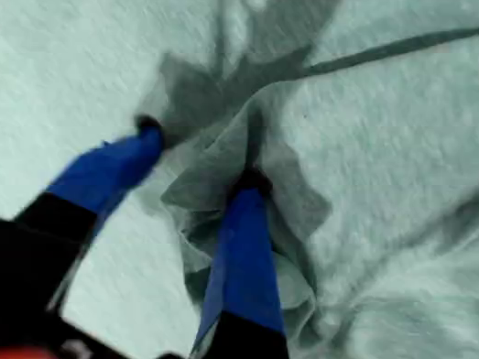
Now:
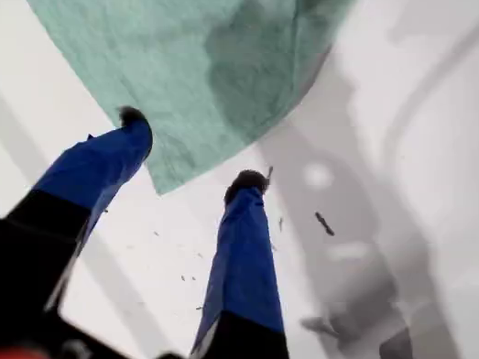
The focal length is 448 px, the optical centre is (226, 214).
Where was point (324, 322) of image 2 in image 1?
out of view
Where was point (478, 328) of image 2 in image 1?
out of view
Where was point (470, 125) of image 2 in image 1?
out of view
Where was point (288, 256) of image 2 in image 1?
out of view
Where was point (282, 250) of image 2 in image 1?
out of view
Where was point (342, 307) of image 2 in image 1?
out of view
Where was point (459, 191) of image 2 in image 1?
out of view
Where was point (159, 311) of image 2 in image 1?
out of view
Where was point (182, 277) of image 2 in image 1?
out of view
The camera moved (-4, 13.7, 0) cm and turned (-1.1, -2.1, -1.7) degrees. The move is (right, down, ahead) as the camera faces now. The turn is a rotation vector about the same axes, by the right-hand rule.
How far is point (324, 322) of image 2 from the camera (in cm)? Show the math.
Same point in image 1: out of view, so can't triangulate
Estimated depth ≈ 27.8 cm
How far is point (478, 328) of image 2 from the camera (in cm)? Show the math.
Same point in image 1: out of view, so can't triangulate
Estimated depth ≈ 24.0 cm
